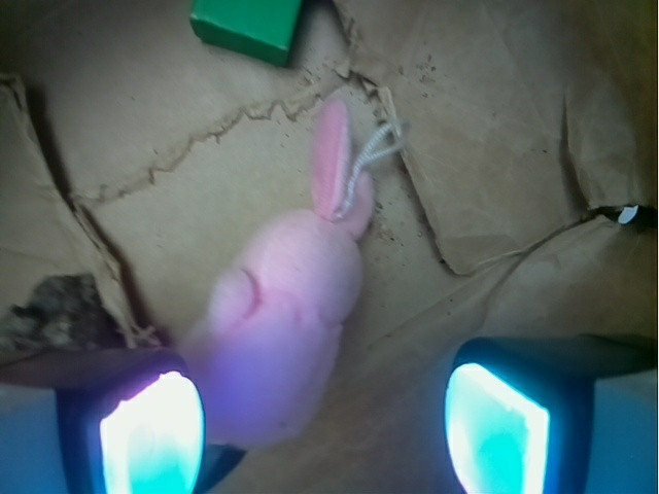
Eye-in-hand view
Question: quick q: the pink bunny @ (287, 318) under 5 centimeters from the cam?
Answer: no

Question: Judging by depth only, is the point at (361, 474) nearer to the viewer than the green block @ (246, 27)?
Answer: no

Question: Tell me the distance from the camera to the point at (361, 332). Give it in centimetres. Reply in plain English.
Answer: The camera is separated from the point at (361, 332) by 12.3 centimeters.

Question: Estimate the distance from the camera to the point at (497, 278). Give it in centimetres. Reply in plain English.
Answer: The distance between the camera and the point at (497, 278) comes out to 12.5 centimeters.

Question: What distance separates the point at (314, 250) from the camera in centimetres? Reply in plain English.
Answer: The z-distance from the camera to the point at (314, 250) is 8.9 centimeters.

Question: If I'm looking through this camera, how far away is the point at (81, 83) in centimetres? Reply in plain English.
Answer: From the viewpoint of this photo, the point at (81, 83) is 10.8 centimeters away.

Question: What's the depth of the point at (368, 202) in this frame in centimetres? Reply in plain English.
Answer: Looking through the camera, the point at (368, 202) is about 11.1 centimeters away.

Question: How far is the point at (462, 146) from me, looking through this camera in centimetres? Reply in plain English.
Answer: The range from the camera to the point at (462, 146) is 11.8 centimeters.

